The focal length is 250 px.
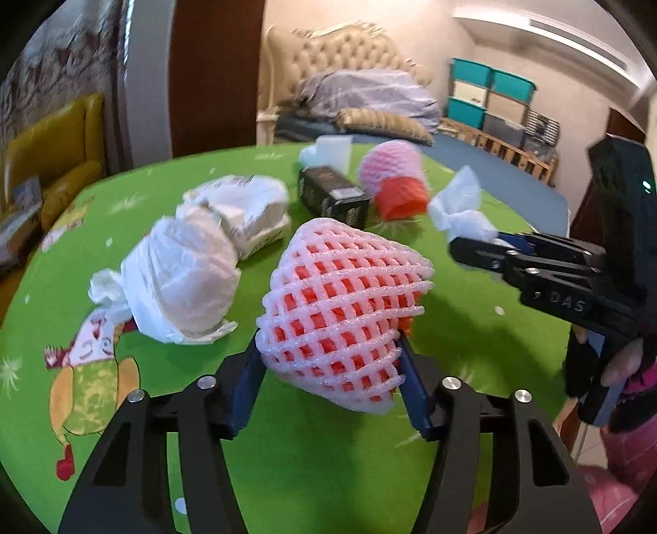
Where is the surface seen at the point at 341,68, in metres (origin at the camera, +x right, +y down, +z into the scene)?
(0.094, -1.715, 1.639)

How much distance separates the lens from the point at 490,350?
0.159 metres

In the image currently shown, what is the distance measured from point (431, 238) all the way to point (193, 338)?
0.797ft

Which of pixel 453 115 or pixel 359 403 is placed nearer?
pixel 359 403

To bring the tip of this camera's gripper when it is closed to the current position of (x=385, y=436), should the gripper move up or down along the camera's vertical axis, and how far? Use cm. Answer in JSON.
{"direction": "down", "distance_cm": 5.5}

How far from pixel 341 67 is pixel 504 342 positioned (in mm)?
2303

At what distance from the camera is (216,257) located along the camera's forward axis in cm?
12.7

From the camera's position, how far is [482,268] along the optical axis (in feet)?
0.478

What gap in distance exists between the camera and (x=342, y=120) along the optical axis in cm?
124.8

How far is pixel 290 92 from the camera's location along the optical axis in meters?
1.576

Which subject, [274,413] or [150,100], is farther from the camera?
[150,100]

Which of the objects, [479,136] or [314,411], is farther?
[479,136]

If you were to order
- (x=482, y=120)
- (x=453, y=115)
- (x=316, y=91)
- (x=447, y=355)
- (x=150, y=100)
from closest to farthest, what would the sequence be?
1. (x=447, y=355)
2. (x=150, y=100)
3. (x=316, y=91)
4. (x=482, y=120)
5. (x=453, y=115)

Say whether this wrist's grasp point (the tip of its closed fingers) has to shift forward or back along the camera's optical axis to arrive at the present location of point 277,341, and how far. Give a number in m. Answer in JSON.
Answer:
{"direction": "back", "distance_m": 0.039}

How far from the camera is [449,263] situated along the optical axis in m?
0.232

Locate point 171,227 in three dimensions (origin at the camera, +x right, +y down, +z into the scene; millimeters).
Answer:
(-89, -24, 120)

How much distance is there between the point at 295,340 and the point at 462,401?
0.062m

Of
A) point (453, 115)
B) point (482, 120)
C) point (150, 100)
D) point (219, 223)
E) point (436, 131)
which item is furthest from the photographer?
point (453, 115)

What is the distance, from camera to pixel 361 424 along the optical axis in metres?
0.119

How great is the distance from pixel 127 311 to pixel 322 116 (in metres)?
1.660

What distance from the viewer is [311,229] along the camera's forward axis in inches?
4.34

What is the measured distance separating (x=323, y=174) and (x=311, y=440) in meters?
0.236

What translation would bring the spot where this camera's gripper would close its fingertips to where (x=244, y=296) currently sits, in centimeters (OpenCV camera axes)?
(-6.2, -1.6, 4.6)

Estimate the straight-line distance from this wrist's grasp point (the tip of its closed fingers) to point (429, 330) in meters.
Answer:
0.083

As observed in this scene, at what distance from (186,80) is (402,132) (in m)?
1.140

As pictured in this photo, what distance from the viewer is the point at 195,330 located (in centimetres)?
12.5

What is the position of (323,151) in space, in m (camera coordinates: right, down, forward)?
(-0.010, -0.164, 0.320)
